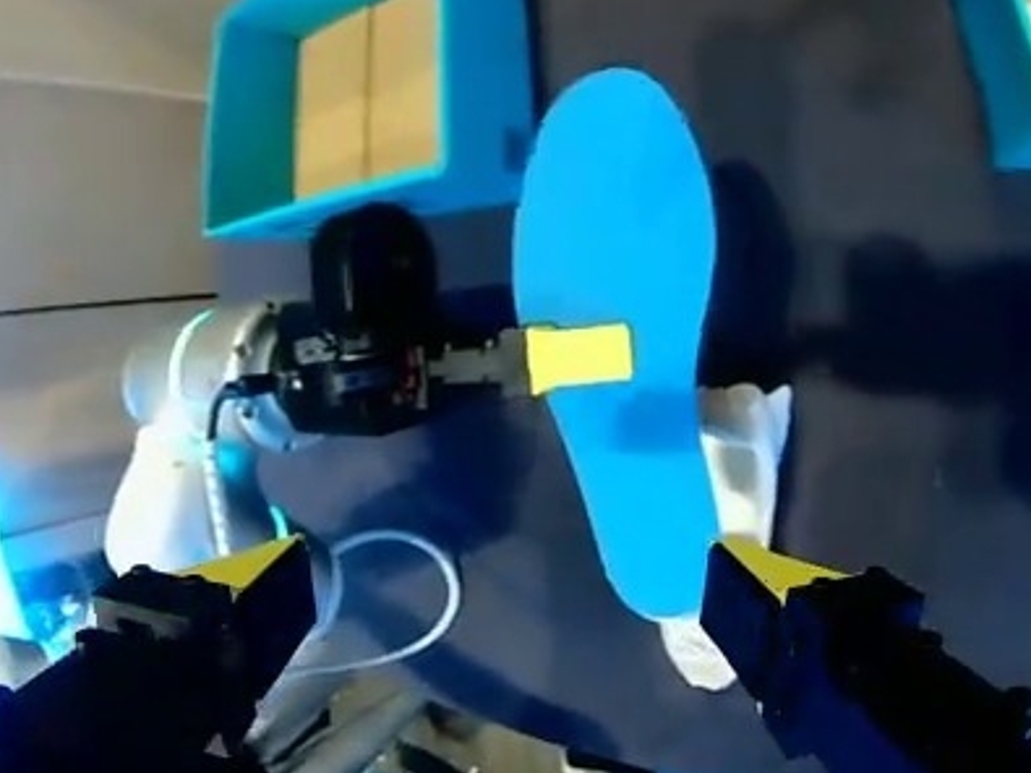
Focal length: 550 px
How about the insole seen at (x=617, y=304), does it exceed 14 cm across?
no

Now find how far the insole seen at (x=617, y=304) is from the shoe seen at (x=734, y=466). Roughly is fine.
Straight line: 21 cm.

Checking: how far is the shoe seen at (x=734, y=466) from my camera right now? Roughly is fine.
36 cm or so.

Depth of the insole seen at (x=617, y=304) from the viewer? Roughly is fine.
I'd estimate 22 cm.

